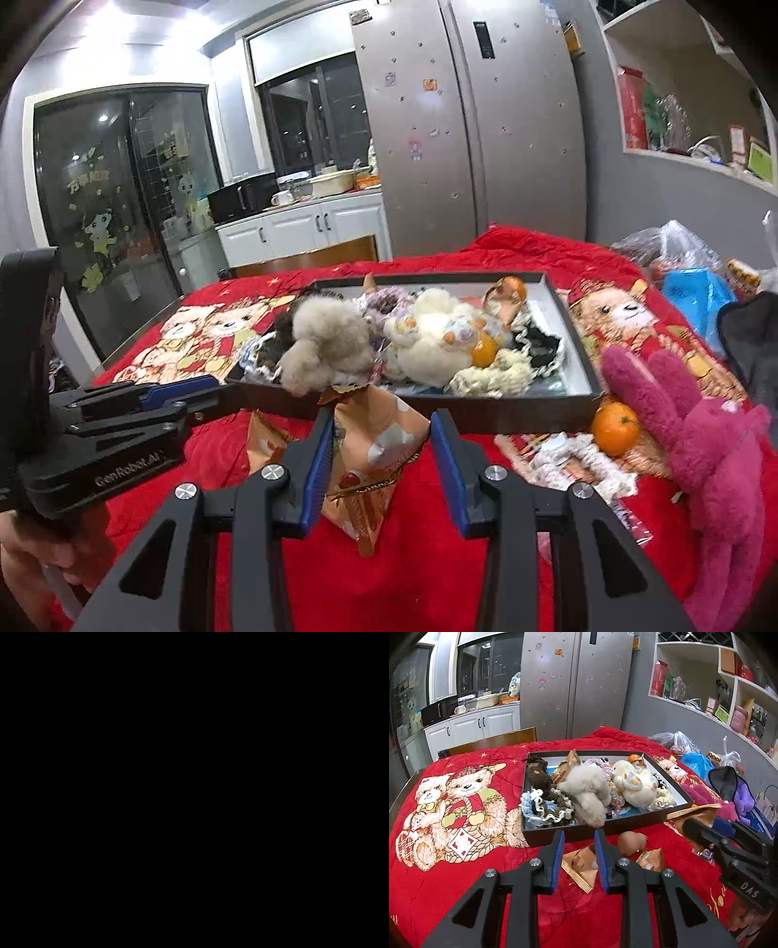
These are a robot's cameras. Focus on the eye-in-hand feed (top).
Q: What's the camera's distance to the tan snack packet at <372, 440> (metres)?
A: Around 0.095 m
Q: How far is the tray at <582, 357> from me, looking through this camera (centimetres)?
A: Around 20.4 cm
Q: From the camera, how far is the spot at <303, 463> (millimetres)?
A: Around 79 mm
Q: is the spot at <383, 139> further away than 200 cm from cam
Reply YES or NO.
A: NO
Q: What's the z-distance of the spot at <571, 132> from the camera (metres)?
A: Around 0.799 m
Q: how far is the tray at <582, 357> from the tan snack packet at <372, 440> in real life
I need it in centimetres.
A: Around 19.8 cm
